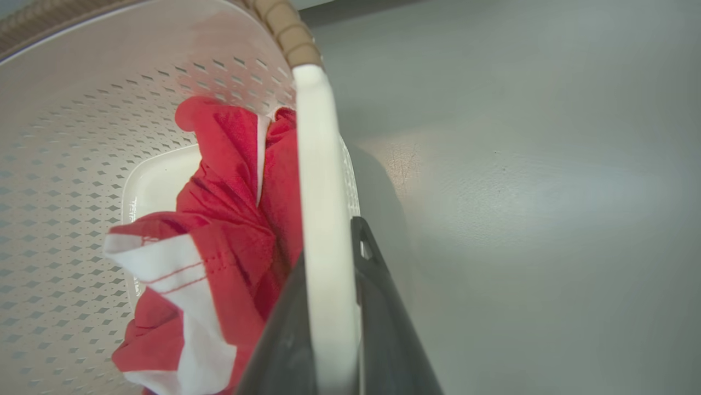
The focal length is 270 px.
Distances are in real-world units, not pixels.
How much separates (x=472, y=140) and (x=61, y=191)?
345 millimetres

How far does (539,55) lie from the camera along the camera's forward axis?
18.6 centimetres

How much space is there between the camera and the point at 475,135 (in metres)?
0.195

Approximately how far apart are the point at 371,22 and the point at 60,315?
0.354 meters

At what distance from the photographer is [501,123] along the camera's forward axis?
0.191 metres

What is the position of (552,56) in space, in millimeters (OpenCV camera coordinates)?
(143, -115, 185)

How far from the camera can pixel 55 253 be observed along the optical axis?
0.724 ft

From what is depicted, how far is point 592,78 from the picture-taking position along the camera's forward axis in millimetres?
182

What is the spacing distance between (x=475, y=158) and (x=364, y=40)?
0.426 ft

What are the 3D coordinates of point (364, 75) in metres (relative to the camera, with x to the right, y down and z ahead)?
(0.011, -0.115, 0.216)

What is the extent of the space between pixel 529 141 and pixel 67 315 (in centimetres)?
39.4

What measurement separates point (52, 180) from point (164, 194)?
84mm

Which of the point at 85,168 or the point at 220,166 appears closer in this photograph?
the point at 220,166

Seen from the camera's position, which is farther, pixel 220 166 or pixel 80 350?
pixel 80 350

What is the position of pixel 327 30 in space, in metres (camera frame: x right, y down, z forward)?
(-0.020, -0.160, 0.226)

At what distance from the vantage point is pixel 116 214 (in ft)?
0.843

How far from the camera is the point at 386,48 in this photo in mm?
211

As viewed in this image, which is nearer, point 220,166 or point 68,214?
point 220,166

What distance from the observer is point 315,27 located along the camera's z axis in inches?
9.07

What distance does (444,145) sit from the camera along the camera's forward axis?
0.659 ft

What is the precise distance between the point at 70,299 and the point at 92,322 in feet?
0.088
